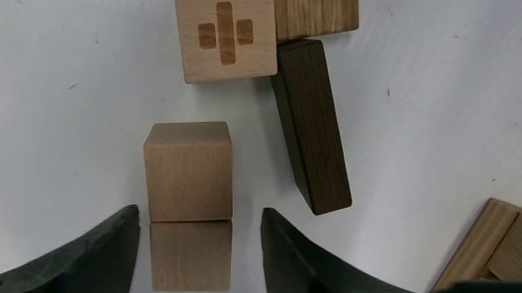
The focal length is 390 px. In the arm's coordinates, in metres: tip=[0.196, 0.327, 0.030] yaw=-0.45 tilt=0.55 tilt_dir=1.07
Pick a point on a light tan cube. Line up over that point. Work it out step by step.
Light tan cube: pixel (226, 15)
Where the gripper would land: (198, 215)
Error right in the picture ≈ 0.010 m
Error up in the picture ≈ 0.071 m
Picture right, in the arm's axes = (cos(yaw), sin(yaw)) = (cos(-0.45), sin(-0.45)) = (0.900, -0.435)
Picture up, in the arm's axes = (-sin(yaw), cos(yaw)) = (0.435, 0.900)
Move = error right × picture right + error up × picture up = 0.010 × (0.900, -0.435) + 0.071 × (0.435, 0.900) = (0.040, 0.060) m
Goal = tip + move = (0.196, 0.327) + (0.040, 0.060) = (0.236, 0.387) m
Length of the move = √(0.040² + 0.060²) = 0.072 m
Lined up already (within 0.02 m)? 0.072 ≥ 0.02, so no
